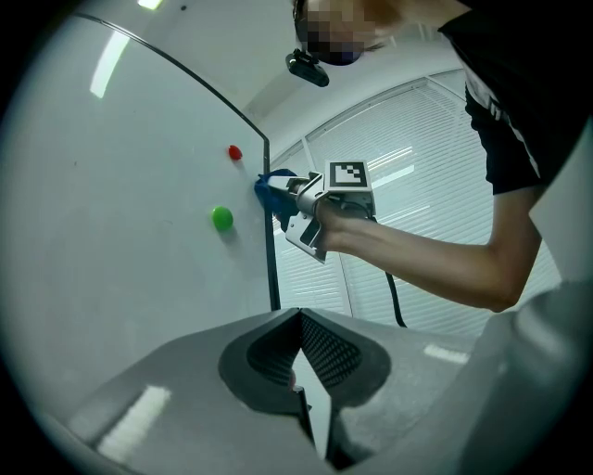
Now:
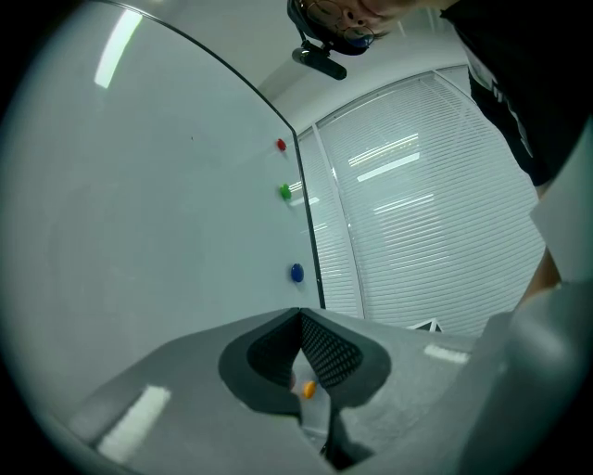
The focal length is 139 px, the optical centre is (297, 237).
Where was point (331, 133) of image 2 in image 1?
[321, 146]
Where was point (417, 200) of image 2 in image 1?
[413, 213]
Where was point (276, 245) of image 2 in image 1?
[198, 284]
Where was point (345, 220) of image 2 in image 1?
hidden
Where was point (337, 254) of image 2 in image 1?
[327, 277]
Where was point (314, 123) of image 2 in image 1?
[303, 137]
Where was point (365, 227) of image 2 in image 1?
hidden
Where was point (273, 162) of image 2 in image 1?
[222, 167]
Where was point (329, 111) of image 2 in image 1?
[321, 124]
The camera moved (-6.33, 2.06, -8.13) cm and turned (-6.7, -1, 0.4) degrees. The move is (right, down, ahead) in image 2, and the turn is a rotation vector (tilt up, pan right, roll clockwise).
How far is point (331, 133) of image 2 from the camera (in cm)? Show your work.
Match in image 1: (321, 146)
Lens distortion: too large to triangulate
Depth: about 89.5 cm
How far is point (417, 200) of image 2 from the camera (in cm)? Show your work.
Match in image 1: (413, 213)
Lens distortion: too large to triangulate
Depth: about 55.0 cm
